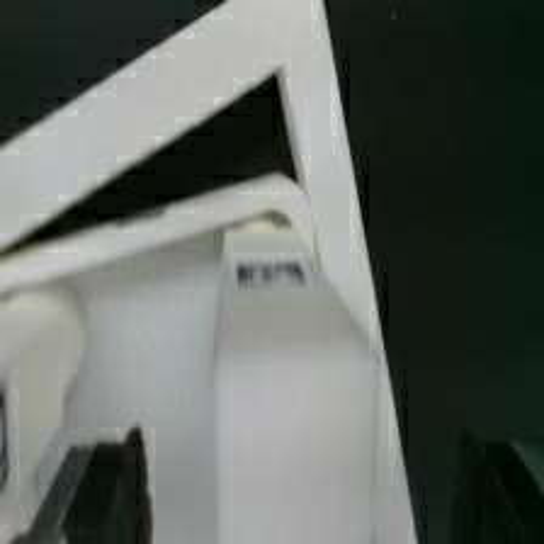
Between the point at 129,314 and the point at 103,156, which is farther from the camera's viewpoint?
the point at 129,314

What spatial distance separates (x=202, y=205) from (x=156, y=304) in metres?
0.043

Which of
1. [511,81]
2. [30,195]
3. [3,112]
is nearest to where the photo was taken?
[30,195]

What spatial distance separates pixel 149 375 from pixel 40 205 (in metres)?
0.065

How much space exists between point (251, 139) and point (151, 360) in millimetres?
78

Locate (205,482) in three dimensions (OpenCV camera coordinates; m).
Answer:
(-0.036, 0.062, 0.198)

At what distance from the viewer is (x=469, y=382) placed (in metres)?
0.206

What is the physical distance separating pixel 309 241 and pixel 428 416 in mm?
95

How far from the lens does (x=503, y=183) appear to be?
196 mm

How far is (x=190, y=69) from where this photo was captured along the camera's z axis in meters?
0.149

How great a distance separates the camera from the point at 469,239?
0.197 metres

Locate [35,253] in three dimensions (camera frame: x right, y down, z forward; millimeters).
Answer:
(-102, -3, 163)

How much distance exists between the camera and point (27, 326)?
0.512ft

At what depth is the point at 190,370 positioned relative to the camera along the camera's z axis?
190 millimetres

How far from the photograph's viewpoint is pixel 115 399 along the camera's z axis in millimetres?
189

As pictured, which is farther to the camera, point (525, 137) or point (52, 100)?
point (525, 137)

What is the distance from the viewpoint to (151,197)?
0.180m

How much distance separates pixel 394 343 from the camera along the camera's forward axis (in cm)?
20.0

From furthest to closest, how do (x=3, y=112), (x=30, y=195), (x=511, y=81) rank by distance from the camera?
(x=511, y=81) > (x=3, y=112) > (x=30, y=195)

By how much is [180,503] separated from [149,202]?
0.088 meters

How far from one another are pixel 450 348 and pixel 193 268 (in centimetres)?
13.5

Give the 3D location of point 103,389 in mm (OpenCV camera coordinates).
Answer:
(-84, 33, 188)
